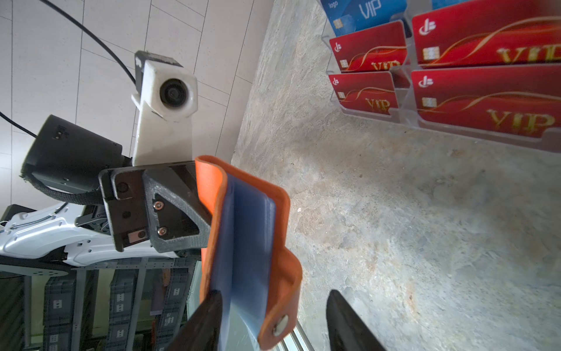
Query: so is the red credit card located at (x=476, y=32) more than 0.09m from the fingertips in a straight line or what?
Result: yep
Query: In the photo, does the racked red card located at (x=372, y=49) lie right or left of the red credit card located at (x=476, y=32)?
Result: left
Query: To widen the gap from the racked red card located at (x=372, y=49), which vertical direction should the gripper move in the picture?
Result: down
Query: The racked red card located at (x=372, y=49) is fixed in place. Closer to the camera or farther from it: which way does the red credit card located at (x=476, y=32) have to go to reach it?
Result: farther
